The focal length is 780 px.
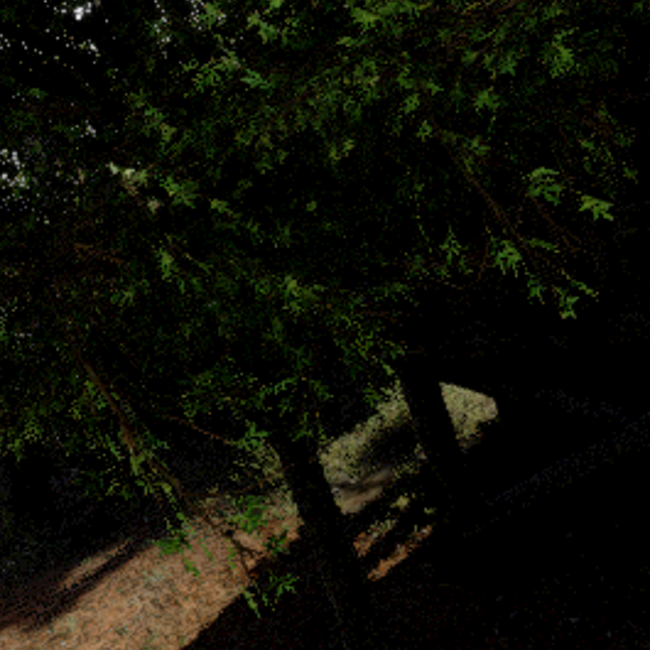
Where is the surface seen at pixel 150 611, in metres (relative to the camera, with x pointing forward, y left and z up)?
(12.24, 2.75, -4.35)

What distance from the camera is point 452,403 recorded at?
1462 centimetres

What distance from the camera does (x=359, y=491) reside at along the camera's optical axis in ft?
44.7

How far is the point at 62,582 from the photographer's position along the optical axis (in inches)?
549

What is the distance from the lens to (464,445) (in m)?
13.8

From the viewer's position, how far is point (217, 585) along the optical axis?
1243 centimetres

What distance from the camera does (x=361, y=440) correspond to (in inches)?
599

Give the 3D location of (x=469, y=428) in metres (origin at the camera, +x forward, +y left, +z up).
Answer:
(14.06, -2.18, -1.62)

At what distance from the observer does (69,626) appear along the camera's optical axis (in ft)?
41.0

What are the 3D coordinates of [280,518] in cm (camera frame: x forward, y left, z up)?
(1372, 88, -319)

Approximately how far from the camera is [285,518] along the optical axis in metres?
13.7

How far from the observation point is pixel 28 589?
14045 mm
